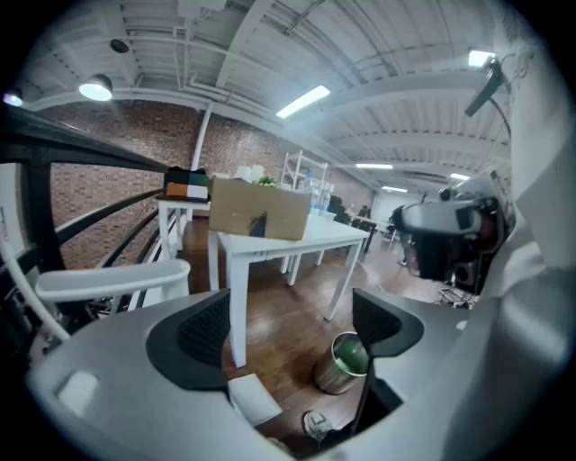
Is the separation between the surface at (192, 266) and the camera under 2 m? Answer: Yes
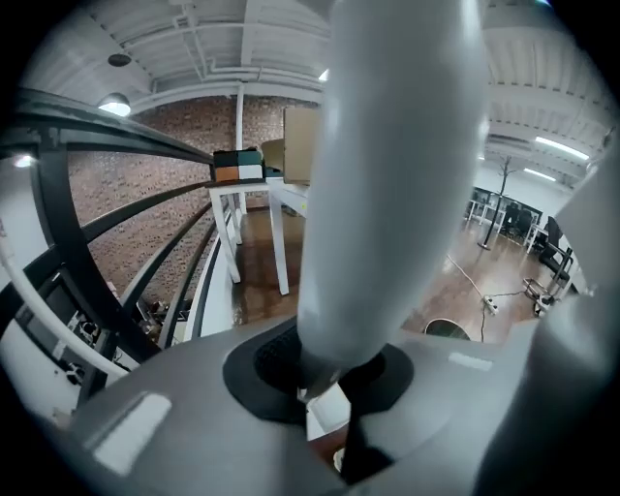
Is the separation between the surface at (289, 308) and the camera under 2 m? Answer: Yes
